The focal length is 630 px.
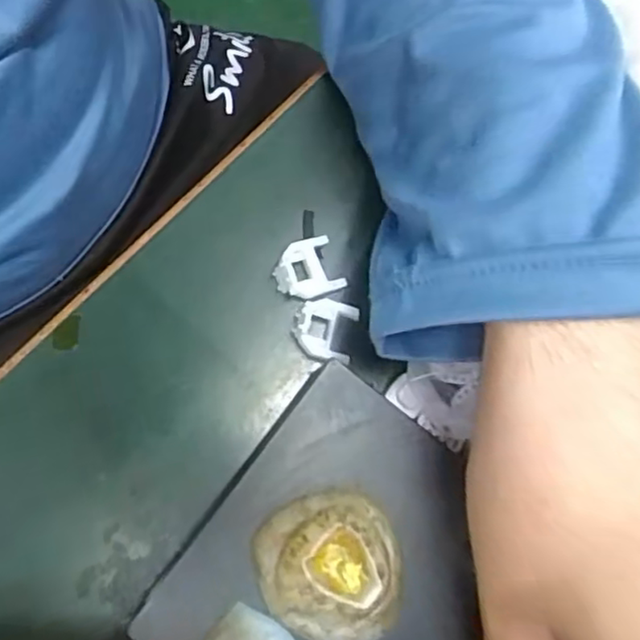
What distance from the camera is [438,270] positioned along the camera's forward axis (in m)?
0.19

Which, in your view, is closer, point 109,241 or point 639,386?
point 639,386

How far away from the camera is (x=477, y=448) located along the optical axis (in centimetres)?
18.8

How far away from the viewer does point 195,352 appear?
0.35m

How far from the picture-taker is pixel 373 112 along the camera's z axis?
0.766ft

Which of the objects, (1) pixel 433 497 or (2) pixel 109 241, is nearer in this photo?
(1) pixel 433 497

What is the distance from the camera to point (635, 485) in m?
0.16

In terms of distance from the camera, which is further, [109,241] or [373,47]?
[109,241]

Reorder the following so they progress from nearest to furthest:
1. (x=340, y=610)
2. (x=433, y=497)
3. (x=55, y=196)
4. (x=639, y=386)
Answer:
(x=639, y=386) → (x=340, y=610) → (x=433, y=497) → (x=55, y=196)

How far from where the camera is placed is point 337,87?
10.38 inches

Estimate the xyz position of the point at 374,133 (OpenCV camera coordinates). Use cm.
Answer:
(1.9, -7.1, 23.6)

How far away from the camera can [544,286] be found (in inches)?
6.74

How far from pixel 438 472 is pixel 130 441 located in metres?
0.21

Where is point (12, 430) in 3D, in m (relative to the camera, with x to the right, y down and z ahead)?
(-0.188, 0.067, 0.372)

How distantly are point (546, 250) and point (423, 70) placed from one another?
0.240 feet

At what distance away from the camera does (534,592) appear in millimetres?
175

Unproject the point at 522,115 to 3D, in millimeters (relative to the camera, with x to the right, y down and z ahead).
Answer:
(55, -58, 183)

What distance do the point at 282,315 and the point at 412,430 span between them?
11.7 cm

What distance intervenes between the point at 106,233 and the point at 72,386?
97 millimetres

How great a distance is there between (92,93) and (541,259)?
0.845 feet

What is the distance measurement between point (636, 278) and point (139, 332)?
0.27 meters

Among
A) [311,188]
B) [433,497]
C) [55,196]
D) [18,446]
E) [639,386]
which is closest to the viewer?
[639,386]

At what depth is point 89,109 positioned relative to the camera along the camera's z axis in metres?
0.32
